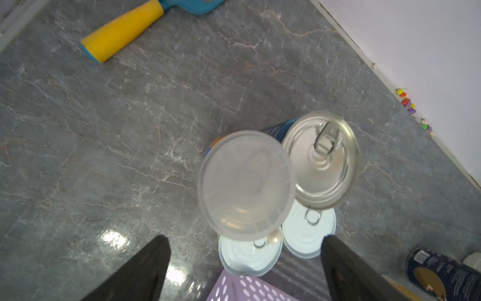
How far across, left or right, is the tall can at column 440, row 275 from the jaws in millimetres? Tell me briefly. Close to 334 mm to the right.
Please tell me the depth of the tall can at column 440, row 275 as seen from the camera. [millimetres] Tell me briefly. Close to 285 mm.
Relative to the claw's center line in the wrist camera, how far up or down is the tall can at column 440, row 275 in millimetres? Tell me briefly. 220 mm down in the tool frame.
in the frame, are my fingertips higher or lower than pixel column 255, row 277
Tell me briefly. In the frame, the fingertips appear higher than pixel column 255, row 277.
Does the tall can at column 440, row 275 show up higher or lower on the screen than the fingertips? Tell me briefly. The tall can at column 440, row 275 is lower in the picture.
